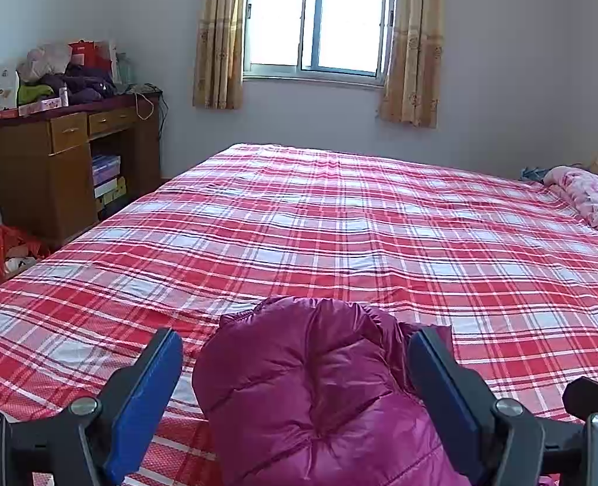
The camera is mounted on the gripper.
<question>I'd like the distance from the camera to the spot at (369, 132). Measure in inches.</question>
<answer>91 in</answer>
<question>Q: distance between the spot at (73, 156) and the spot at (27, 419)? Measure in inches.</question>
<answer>67 in</answer>
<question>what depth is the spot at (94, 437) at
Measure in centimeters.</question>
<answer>7 cm</answer>
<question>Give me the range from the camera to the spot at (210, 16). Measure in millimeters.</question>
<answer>2042 mm</answer>
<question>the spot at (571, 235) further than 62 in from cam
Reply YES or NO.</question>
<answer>NO</answer>
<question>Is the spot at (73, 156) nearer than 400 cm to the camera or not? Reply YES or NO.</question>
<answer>YES</answer>
